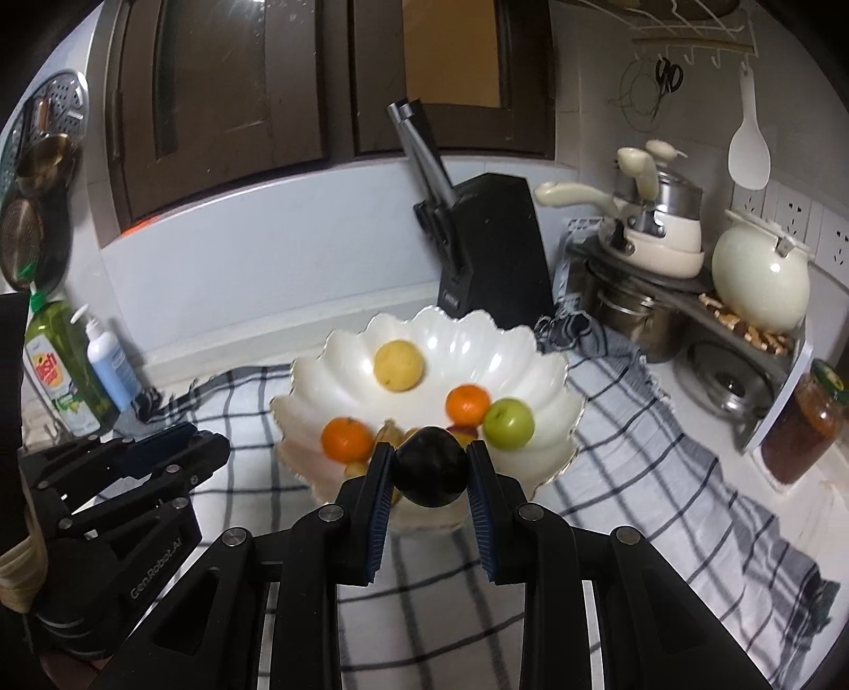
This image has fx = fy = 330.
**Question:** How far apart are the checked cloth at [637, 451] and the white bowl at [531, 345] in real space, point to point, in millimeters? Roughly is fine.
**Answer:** 170 millimeters

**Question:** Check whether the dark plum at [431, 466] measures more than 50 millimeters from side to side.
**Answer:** No

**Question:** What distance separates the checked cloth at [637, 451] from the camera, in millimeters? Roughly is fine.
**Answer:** 289 millimeters

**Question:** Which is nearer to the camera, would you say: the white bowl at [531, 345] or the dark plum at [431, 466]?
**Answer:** The dark plum

